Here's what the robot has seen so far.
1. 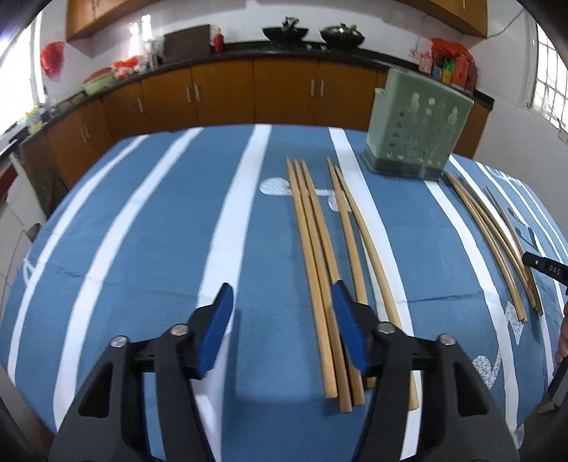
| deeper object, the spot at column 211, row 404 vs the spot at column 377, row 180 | spot at column 377, row 180 |
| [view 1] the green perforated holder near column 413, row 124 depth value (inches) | 8.2 |
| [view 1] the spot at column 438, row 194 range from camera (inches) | 9.7 |
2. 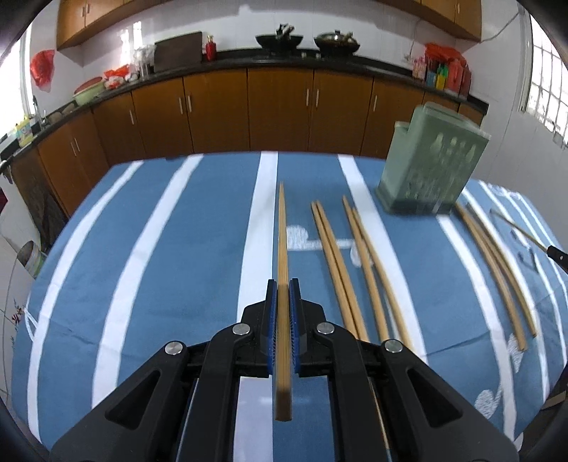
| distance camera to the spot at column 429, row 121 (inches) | 6.4 |
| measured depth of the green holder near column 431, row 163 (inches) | 8.0 |
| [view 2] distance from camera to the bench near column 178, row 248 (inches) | 8.2 |
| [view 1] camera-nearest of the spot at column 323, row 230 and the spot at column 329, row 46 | spot at column 323, row 230 |
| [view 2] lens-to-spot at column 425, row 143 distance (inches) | 7.2 |
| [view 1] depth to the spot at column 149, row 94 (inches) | 39.7 |
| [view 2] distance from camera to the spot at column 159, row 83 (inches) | 36.2 |
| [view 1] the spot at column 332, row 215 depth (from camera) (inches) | 8.2 |
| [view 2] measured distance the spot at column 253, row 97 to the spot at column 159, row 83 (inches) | 23.3 |
